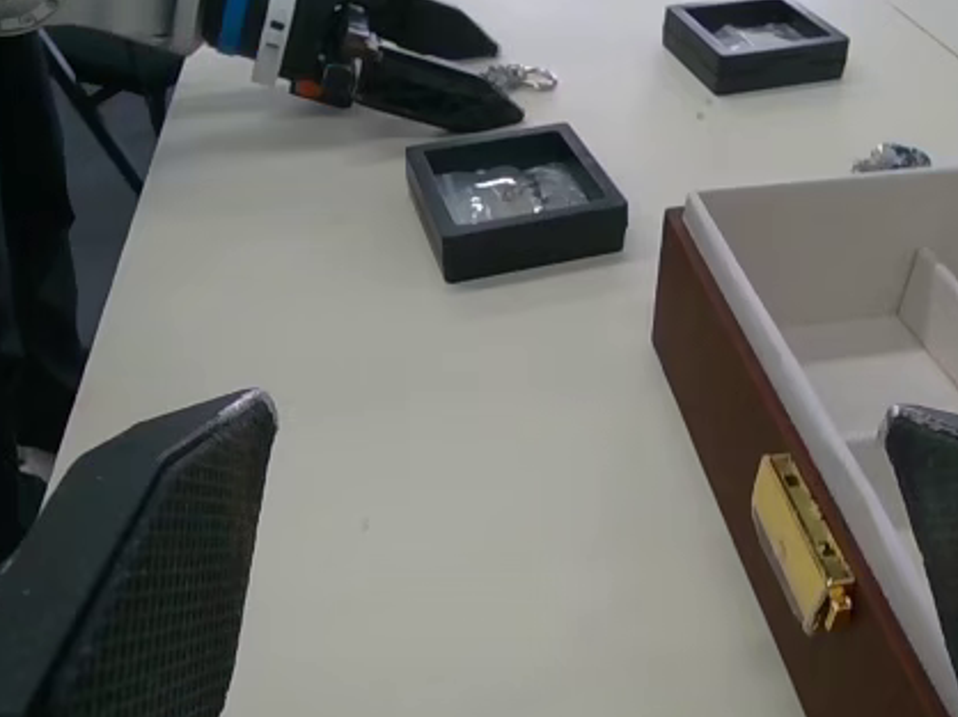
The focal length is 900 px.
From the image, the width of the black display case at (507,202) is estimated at 7.2 centimeters.
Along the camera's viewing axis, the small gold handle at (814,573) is 17.3 centimeters out.
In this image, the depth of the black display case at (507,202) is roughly 34.5 centimeters.
